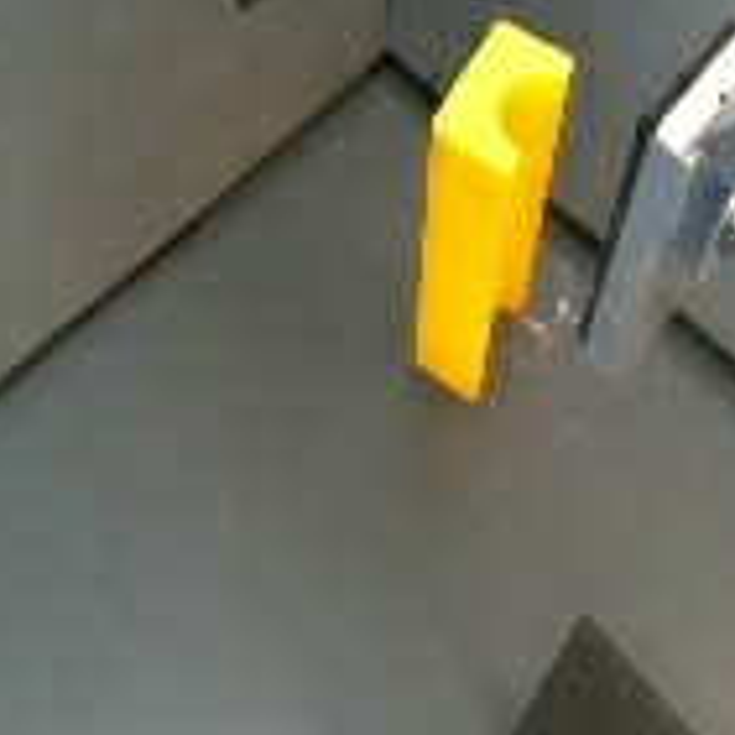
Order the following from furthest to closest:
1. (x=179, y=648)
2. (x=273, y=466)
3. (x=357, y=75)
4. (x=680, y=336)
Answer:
(x=357, y=75) → (x=680, y=336) → (x=273, y=466) → (x=179, y=648)

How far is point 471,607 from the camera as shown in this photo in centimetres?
29.3

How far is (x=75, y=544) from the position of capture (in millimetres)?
302

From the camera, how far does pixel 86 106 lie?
0.329 metres

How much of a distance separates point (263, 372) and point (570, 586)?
0.438 feet

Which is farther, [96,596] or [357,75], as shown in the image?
[357,75]

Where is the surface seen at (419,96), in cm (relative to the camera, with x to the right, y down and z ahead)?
(2.6, -10.1, 40.1)

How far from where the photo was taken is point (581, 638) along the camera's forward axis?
251mm

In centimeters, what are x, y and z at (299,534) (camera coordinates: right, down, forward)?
(-2.5, 4.6, 30.4)

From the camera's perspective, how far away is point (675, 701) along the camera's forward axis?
280 mm

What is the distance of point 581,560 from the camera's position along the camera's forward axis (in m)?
0.300

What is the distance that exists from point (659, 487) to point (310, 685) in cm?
14.2

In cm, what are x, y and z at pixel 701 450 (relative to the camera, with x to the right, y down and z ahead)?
(13.0, 2.4, 31.9)

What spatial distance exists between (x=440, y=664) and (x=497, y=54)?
0.156 m

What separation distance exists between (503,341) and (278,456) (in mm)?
99

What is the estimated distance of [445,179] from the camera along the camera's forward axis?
0.260 m

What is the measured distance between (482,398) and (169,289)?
13.7 centimetres

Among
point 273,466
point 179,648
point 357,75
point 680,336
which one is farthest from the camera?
point 357,75

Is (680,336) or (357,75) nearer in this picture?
(680,336)

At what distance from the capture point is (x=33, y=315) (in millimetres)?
325

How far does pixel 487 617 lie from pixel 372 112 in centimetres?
19.5

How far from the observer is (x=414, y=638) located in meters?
0.288
